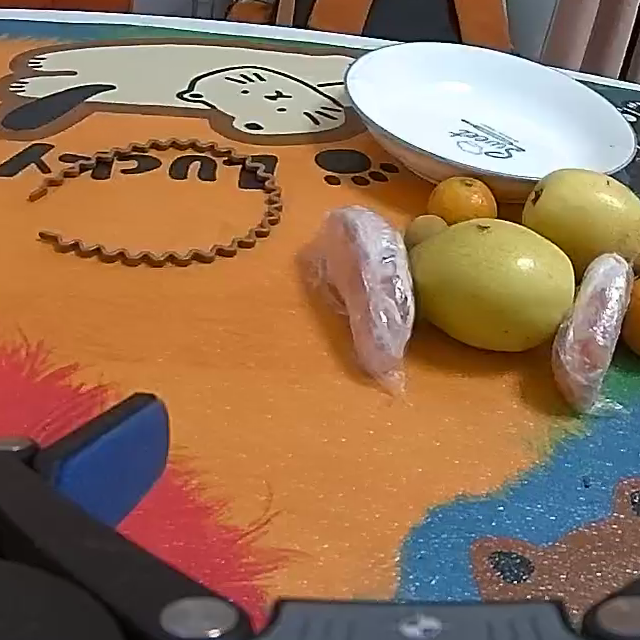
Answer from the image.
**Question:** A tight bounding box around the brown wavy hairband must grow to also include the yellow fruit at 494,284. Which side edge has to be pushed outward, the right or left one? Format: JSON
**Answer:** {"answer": "right"}

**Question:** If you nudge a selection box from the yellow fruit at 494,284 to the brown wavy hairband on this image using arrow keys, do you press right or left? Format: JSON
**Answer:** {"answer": "left"}

